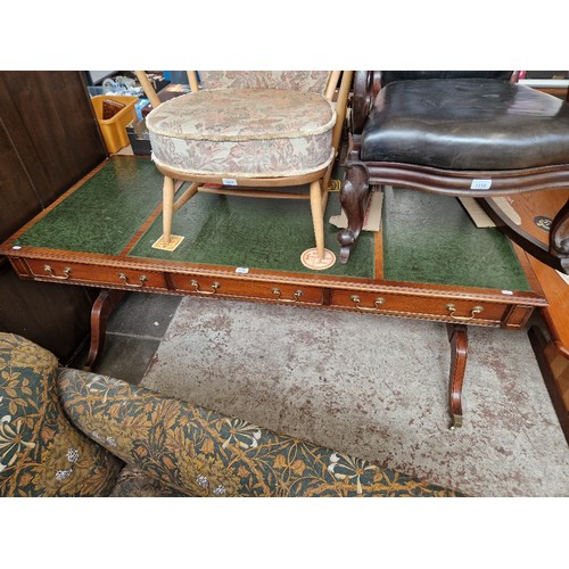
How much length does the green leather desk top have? Around 1.32 meters
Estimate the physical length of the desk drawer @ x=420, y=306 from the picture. Around 0.42 meters
